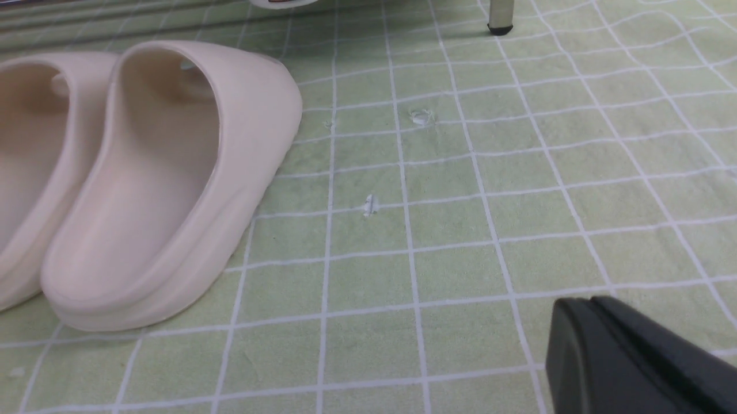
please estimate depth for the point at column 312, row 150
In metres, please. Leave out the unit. 0.379
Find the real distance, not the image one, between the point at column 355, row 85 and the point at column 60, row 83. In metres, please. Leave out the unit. 0.215
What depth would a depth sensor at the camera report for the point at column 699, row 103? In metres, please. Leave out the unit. 0.364
